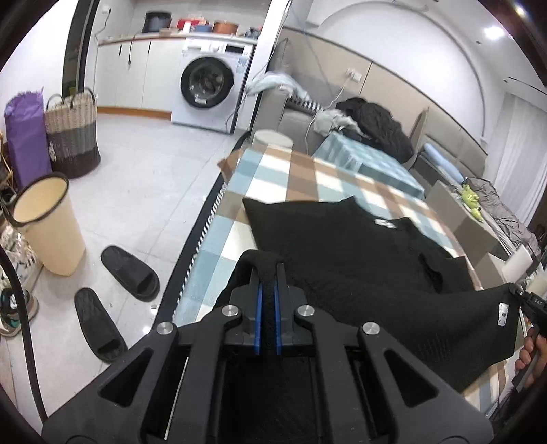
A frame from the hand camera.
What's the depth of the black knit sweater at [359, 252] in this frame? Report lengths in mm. ~341 millimetres
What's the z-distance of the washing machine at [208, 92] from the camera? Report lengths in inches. ~73.8 inches
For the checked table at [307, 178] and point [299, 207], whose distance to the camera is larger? the checked table at [307, 178]
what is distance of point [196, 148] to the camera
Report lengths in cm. ~172.7 centimetres
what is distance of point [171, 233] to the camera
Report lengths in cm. ~97.2 centimetres
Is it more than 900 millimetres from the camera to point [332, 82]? yes
